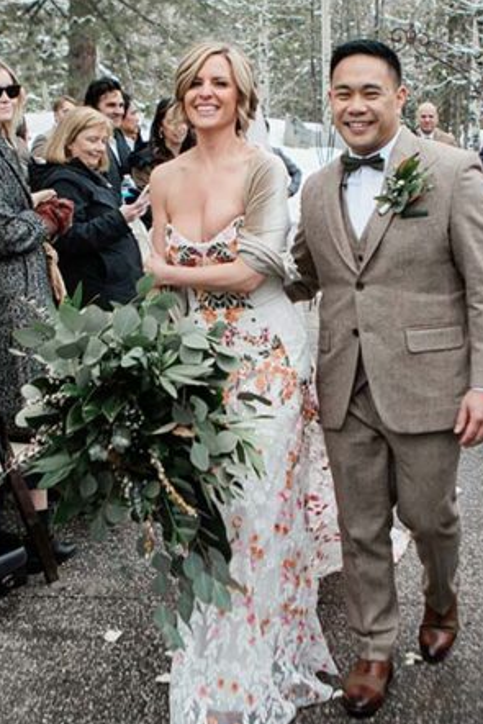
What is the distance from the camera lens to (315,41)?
119 ft

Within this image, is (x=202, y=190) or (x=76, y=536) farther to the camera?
(x=76, y=536)

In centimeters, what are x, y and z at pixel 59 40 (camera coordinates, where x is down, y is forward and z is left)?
(-535, 1560, 302)

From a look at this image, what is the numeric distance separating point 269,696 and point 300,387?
1007 millimetres

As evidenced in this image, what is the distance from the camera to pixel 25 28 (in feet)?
49.9

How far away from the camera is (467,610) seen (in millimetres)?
4175

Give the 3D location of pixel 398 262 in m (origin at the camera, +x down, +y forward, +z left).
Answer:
(-0.33, 3.17, -0.52)

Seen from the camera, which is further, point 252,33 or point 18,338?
point 252,33

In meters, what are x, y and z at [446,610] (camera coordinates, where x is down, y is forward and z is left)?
(0.93, 3.77, -0.78)

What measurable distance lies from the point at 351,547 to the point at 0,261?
2029 millimetres

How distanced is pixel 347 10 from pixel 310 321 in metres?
24.5

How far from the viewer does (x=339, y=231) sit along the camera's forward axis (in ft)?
10.7

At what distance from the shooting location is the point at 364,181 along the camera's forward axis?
331 cm

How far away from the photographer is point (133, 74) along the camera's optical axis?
1637cm

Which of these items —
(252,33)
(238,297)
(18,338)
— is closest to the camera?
(18,338)

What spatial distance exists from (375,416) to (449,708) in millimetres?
1029

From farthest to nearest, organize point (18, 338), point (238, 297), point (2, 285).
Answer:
point (2, 285), point (238, 297), point (18, 338)

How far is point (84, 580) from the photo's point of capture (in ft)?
14.9

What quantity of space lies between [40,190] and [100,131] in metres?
0.45

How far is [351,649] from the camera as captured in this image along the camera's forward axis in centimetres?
388

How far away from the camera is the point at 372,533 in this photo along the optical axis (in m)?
3.40

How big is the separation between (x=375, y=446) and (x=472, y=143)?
1954cm

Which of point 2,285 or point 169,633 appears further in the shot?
point 2,285
